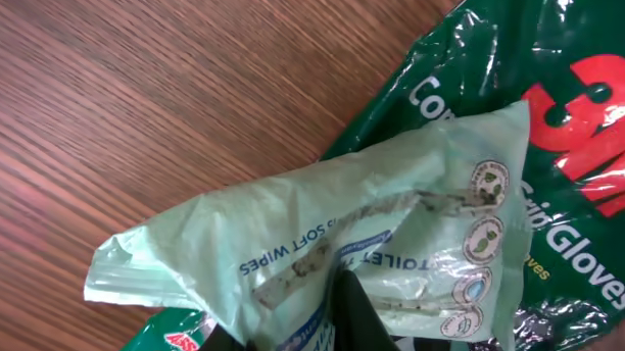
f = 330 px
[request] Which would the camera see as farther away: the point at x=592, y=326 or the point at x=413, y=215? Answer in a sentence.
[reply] I'd go with the point at x=592, y=326.
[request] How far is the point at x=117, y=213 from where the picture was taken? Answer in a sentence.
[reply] It's about 13.5 centimeters away.
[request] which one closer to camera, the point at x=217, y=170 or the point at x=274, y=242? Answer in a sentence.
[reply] Pretty sure it's the point at x=274, y=242.
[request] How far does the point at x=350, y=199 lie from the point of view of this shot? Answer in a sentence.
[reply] The point at x=350, y=199 sits about 8.5 centimeters away.
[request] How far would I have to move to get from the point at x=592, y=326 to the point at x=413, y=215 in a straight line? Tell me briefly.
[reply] roughly 10.0 centimeters
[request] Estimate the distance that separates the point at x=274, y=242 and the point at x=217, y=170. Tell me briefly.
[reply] approx 5.9 centimeters
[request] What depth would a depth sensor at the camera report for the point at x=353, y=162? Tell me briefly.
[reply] About 9.1 centimeters.
